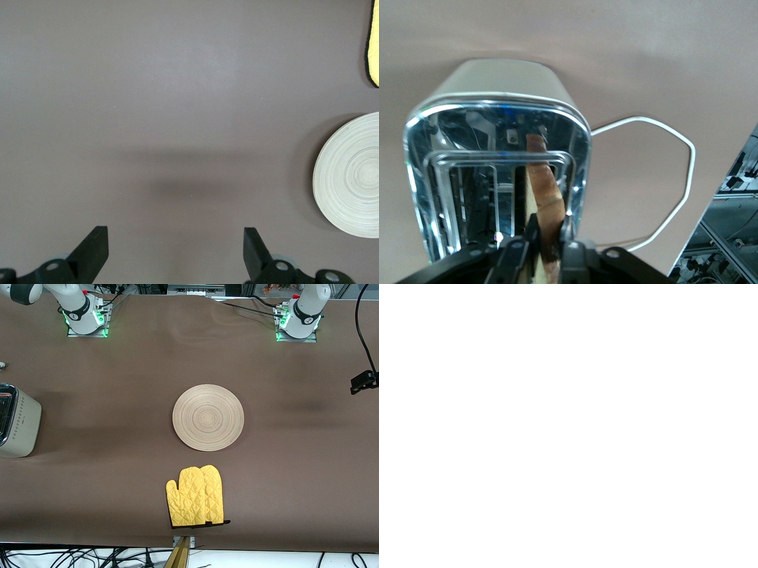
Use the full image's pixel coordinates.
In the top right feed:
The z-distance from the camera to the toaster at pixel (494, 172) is 20cm.
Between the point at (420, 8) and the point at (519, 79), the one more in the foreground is the point at (519, 79).
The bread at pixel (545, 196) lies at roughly 14cm from the camera.
